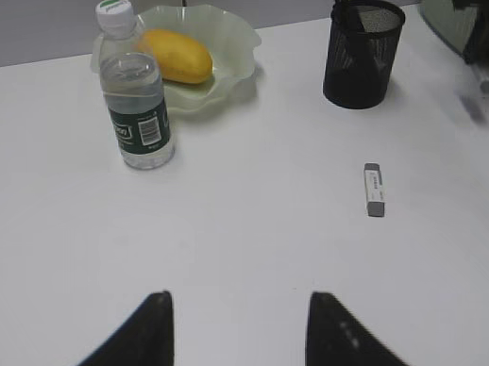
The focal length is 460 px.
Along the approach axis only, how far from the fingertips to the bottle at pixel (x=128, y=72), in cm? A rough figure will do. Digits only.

33

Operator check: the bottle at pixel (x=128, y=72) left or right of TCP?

left

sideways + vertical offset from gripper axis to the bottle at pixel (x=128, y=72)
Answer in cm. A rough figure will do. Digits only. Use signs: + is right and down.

[-9, -3]

